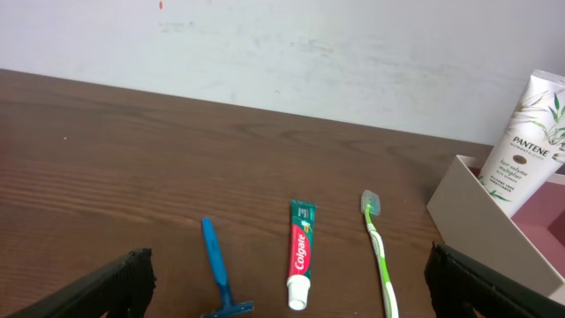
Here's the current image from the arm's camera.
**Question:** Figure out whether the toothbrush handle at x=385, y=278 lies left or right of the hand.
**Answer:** The toothbrush handle at x=385, y=278? right.

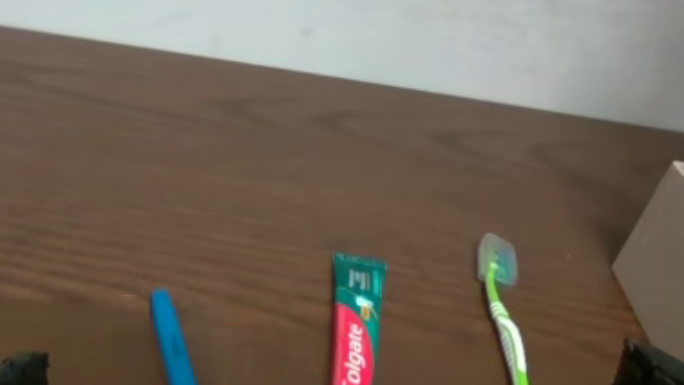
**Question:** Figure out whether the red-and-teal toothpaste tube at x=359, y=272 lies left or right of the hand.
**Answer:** The red-and-teal toothpaste tube at x=359, y=272? right.

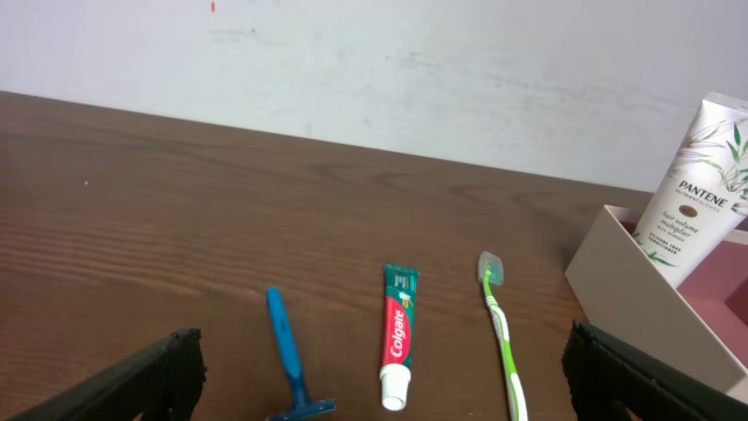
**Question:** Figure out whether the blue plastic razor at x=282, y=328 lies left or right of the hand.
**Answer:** The blue plastic razor at x=282, y=328? left.

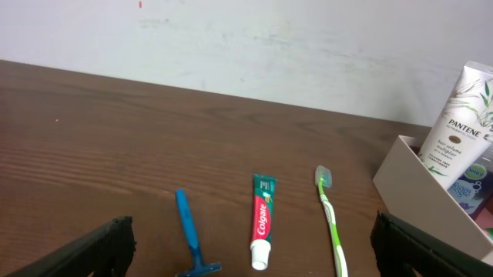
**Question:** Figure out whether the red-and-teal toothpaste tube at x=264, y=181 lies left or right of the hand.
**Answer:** The red-and-teal toothpaste tube at x=264, y=181? right.

